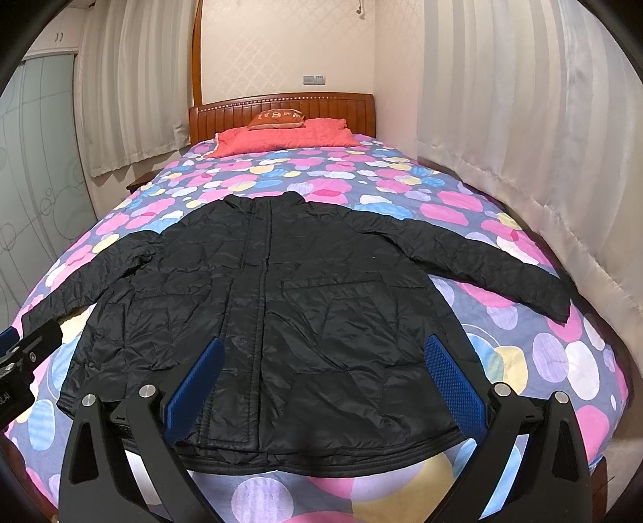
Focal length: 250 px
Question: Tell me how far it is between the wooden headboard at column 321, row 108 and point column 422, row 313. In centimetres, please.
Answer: 180.2 cm

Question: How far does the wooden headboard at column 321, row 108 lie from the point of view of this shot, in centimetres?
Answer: 156.6 cm

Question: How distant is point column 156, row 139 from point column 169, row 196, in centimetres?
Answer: 132.4 cm

